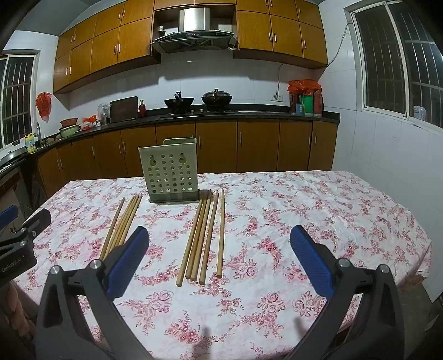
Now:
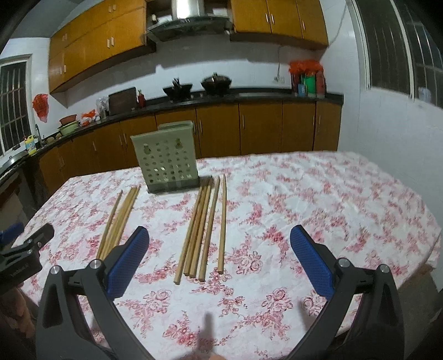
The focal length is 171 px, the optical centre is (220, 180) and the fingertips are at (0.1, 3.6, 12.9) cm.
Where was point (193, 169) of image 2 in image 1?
[194, 182]
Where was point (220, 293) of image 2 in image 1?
[219, 295]
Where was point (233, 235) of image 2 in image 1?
[230, 244]
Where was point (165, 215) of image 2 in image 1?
[166, 224]
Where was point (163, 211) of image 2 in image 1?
[164, 220]
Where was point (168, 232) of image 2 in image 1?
[170, 239]
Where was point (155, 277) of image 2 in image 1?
[157, 279]
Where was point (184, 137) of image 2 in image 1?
[188, 152]
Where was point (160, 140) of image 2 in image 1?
[166, 153]
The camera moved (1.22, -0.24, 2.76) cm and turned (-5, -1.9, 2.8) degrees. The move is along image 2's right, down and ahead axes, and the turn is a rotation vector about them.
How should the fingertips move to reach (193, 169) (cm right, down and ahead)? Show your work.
Match in image 1: (194, 182)
Lens distortion: small
Without the rotation = (194, 182) rotated by (5, 1.9, -2.8) degrees = (199, 168)
Disparity in x = 199 - 193 = 6 px, too small to triangulate
Estimated depth ≈ 38.1 cm
Right of the camera = (x - centre x) × depth / focal length = (193 - 220) × 38.1 / 171 = -6.0 cm
Down from the camera = (y - centre y) × depth / focal length = (169 - 180) × 38.1 / 171 = -2.5 cm
From the fingertips = (right, down, depth) - fingertips = (-6.0, -2.5, 38.1) - (0.1, 3.6, 12.9) = (-6.1, -6.1, 25.2) cm
If I closed now, would that point be between the fingertips? no
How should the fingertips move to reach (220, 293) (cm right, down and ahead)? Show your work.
Match in image 1: (219, 295)
Lens distortion: too large to triangulate
Estimated depth ≈ 17.8 cm
Right of the camera ≈ 0.0 cm
Down from the camera ≈ 14.0 cm
From the fingertips = (right, down, depth) - fingertips = (0.0, 14.0, 17.8) - (0.1, 3.6, 12.9) = (-0.1, 10.4, 4.9) cm
If I closed now, would that point be between the fingertips? no
